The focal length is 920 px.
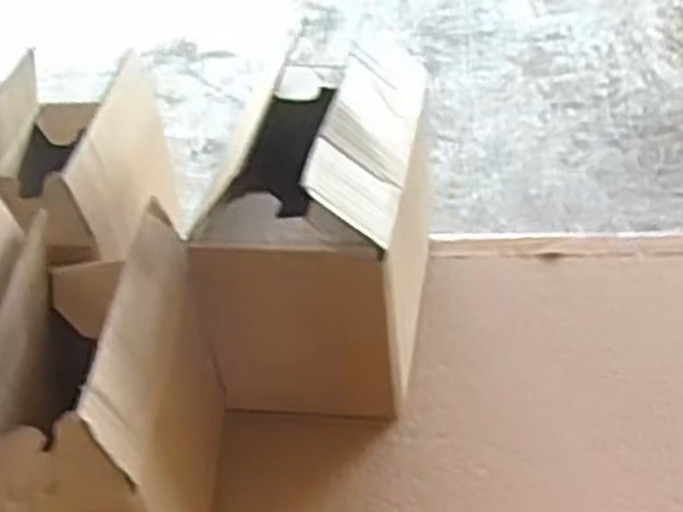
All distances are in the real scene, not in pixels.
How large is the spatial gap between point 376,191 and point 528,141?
1.855 metres

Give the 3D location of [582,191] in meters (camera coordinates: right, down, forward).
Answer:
(0.581, -0.156, 2.187)

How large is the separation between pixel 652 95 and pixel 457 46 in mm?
615

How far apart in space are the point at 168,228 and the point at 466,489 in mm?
262

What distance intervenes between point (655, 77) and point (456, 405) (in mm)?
2162

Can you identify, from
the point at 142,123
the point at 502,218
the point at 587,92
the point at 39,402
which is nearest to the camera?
the point at 39,402

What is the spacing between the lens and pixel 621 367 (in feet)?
2.258

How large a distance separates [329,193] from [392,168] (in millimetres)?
79

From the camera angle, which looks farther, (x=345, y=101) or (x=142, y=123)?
(x=142, y=123)

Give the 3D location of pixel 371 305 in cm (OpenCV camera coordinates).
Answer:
(2.0, 3.2, 59.4)

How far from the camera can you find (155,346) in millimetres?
538

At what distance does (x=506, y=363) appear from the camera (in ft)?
2.285

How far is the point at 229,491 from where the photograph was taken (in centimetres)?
62.7

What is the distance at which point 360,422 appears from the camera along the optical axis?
2.198ft

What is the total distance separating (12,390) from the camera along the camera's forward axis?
0.557 metres

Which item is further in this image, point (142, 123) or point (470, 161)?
point (470, 161)

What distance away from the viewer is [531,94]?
8.400 ft

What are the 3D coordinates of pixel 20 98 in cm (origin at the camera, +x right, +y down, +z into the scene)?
(-25.5, -12.5, 73.5)

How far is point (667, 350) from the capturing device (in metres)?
0.698

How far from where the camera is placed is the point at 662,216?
6.894ft

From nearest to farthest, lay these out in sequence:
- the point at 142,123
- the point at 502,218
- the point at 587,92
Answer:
1. the point at 142,123
2. the point at 502,218
3. the point at 587,92

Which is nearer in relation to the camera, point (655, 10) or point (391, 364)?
point (391, 364)

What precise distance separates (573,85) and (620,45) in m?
0.301
